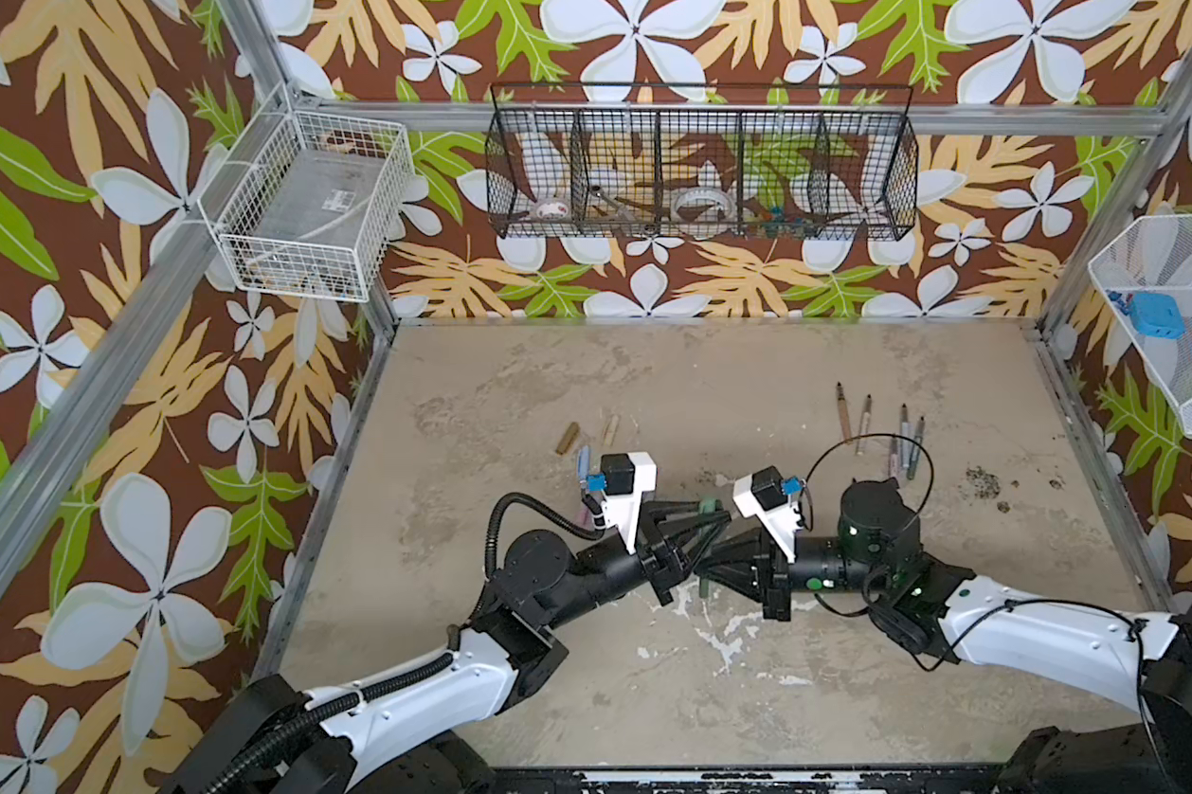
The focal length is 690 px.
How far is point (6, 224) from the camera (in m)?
0.550
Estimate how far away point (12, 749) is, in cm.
55.1
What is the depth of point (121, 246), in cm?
67.0
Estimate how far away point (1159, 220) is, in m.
1.001
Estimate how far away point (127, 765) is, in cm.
67.6
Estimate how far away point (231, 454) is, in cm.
84.6
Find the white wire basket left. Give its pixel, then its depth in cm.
(315, 203), 87.3 cm
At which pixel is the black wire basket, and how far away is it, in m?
(702, 162), 1.001 m
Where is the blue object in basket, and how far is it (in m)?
(1153, 314), 0.871 m
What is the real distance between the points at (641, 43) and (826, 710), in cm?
85.6
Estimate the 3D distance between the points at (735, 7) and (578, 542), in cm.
65.9
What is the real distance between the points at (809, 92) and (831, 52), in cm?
5.4
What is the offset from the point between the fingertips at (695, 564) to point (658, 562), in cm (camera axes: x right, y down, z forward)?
-3.6, -2.5, -9.2
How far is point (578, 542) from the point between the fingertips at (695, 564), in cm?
13.0
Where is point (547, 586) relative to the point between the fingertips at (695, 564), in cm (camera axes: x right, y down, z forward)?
-12.7, -1.9, -15.2
